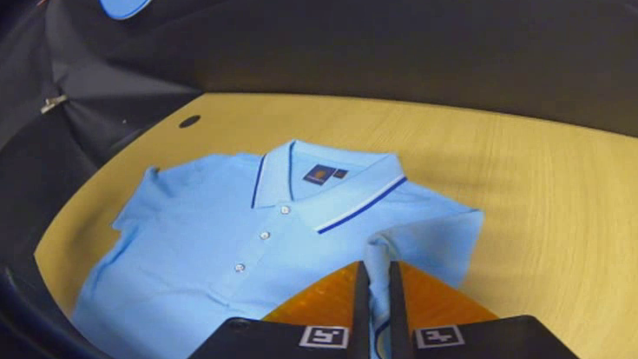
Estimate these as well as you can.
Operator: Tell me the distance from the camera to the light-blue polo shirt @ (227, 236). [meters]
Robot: 0.265 m
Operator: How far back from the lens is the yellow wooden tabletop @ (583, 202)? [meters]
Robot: 0.168 m
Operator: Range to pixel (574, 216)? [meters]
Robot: 0.165 m
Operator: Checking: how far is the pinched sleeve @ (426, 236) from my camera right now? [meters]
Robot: 0.200 m
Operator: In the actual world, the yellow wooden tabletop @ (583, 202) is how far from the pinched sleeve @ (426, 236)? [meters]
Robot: 0.197 m
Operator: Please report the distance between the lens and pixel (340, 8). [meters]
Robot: 0.247 m
